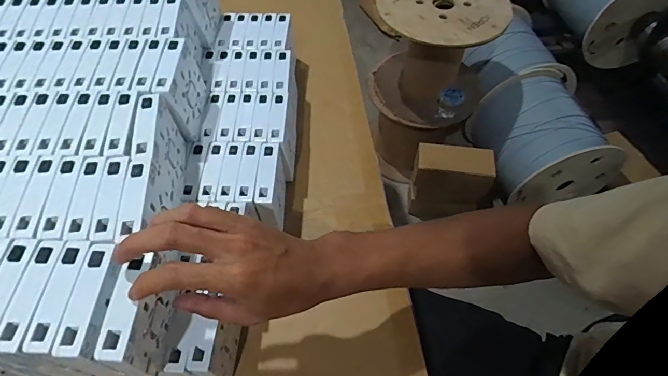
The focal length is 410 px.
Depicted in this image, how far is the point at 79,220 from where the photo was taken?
1.132ft

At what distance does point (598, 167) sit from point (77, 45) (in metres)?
1.277

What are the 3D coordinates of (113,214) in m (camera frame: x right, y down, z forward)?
(-0.186, 0.022, 0.347)

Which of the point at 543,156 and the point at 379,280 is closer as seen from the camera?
the point at 379,280

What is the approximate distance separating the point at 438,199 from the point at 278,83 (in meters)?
0.835

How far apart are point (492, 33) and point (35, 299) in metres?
1.010

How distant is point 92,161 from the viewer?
1.232 ft

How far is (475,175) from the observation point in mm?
1137

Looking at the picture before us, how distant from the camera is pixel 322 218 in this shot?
53.3cm

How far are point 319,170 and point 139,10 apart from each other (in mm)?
300

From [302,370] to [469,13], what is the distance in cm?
94.6

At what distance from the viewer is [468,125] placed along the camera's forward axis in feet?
4.750

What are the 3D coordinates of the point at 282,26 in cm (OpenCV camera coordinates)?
(-7.8, -24.4, 61.9)

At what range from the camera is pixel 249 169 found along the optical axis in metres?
0.477

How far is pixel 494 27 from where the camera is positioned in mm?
987

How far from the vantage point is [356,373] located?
0.434 m

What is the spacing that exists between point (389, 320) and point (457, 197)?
863mm

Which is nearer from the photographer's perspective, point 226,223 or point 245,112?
point 226,223

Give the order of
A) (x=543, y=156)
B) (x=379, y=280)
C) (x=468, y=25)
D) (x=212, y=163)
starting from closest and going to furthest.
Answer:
(x=379, y=280)
(x=212, y=163)
(x=468, y=25)
(x=543, y=156)

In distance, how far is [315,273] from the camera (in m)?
0.328

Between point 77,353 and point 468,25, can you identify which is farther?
point 468,25

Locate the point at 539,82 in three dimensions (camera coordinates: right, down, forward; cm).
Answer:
(62.4, -32.0, 124.8)

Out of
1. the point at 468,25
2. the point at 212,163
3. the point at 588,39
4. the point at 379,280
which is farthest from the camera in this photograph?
the point at 588,39
